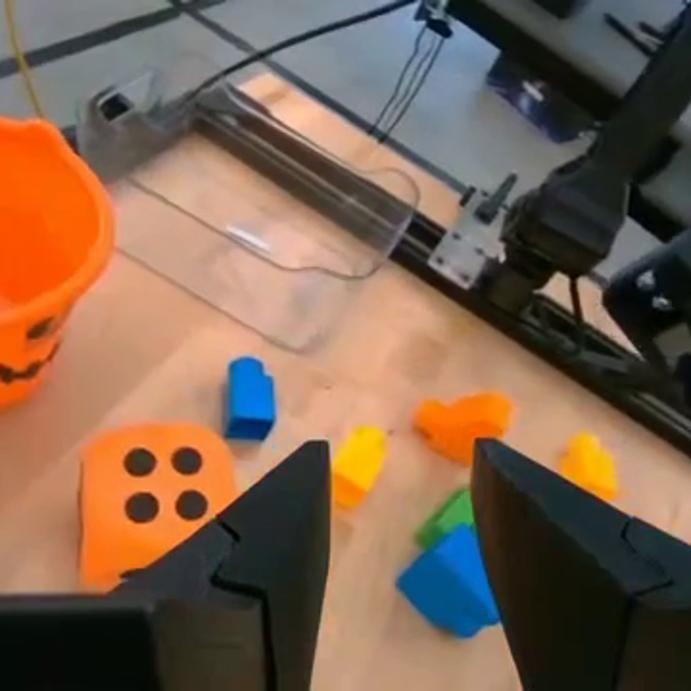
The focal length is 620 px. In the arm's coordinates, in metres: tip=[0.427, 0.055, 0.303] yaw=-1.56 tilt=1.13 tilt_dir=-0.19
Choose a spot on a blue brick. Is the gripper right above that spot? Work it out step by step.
Blue brick: at (442, 584)
Where the gripper would land: below the picture
Error right in the picture ≈ 0.162 m
Error up in the picture ≈ 0.096 m
Picture right, in the arm's axes = (cos(yaw), sin(yaw)) = (cos(-1.56), sin(-1.56)) = (0.011, -1.000)
Picture up, in the arm's axes = (-sin(yaw), cos(yaw)) = (1.000, 0.011)
Move = error right × picture right + error up × picture up = 0.162 × (0.011, -1.000) + 0.096 × (1.000, 0.011) = (0.098, -0.161) m
New position = tip + move = (0.427, 0.055) + (0.098, -0.161) = (0.525, -0.106) m
Distance to move = √(0.098² + (-0.161)²) = 0.188 m
Lined up (within 0.02 m)? 0.188 ≥ 0.02, so no
